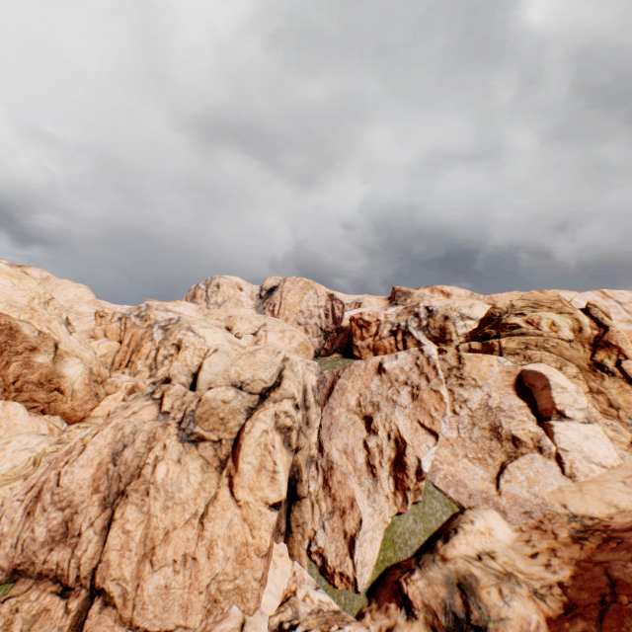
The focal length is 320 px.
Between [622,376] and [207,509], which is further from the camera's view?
[622,376]

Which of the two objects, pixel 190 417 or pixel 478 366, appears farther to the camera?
pixel 478 366

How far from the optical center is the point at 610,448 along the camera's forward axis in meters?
11.3

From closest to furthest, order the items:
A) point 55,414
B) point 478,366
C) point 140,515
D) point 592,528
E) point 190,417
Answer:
point 592,528
point 140,515
point 190,417
point 478,366
point 55,414

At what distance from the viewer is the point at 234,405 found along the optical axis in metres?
12.7

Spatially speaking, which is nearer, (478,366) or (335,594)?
(335,594)

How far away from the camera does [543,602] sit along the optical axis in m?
7.44

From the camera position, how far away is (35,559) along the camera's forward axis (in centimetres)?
1051

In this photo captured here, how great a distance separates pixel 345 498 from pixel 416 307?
61.5 meters

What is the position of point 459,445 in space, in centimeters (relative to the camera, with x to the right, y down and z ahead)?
(579, 524, 1274)

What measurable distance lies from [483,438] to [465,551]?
14.7ft

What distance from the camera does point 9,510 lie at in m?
12.0

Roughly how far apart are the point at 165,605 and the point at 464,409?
40.9 ft

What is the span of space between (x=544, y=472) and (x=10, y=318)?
43044 millimetres

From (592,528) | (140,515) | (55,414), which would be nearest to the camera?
(592,528)

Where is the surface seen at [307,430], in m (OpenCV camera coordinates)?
(-0.35, 4.82, 13.34)

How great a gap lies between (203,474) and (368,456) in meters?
6.05

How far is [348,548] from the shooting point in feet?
33.5

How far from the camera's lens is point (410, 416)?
1208 centimetres

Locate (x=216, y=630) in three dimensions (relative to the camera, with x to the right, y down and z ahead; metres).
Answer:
(-2.62, 8.30, 8.34)

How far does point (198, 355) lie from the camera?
55.5 m

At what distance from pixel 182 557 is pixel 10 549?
6967 millimetres

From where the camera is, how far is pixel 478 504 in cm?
1112
